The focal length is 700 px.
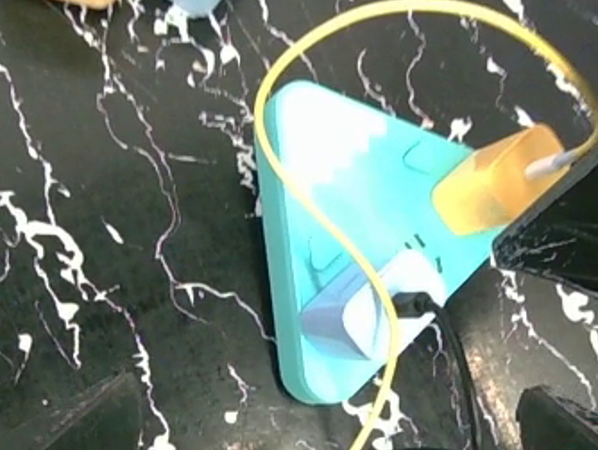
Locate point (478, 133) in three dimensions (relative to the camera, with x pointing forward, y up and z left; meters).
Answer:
(0.377, 0.048, -0.097)

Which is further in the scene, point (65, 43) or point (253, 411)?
point (65, 43)

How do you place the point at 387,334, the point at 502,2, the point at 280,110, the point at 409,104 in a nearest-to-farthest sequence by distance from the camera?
the point at 387,334 → the point at 280,110 → the point at 409,104 → the point at 502,2

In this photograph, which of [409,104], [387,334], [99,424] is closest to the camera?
[99,424]

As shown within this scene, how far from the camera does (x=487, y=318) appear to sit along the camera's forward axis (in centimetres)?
34.2

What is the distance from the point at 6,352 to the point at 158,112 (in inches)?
5.05

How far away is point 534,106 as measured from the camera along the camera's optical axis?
0.39 m

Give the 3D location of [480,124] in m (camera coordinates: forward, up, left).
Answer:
(0.379, 0.053, -0.098)

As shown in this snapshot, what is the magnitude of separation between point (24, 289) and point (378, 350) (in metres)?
0.15

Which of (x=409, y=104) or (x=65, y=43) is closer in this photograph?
(x=65, y=43)

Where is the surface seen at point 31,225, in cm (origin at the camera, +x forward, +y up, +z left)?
(30.9, -0.1, 11.5)

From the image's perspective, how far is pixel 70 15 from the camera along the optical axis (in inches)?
13.64

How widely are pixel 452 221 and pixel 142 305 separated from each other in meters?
0.14

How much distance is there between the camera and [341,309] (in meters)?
0.24

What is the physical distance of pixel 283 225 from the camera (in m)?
0.29

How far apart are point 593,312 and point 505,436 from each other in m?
0.09

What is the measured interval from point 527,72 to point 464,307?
0.15 m

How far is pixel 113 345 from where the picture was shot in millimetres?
299

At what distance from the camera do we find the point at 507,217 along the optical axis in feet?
0.95

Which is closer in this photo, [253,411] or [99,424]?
[99,424]

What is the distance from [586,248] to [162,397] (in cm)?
18.1

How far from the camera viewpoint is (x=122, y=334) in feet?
0.99

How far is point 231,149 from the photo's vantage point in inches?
13.45
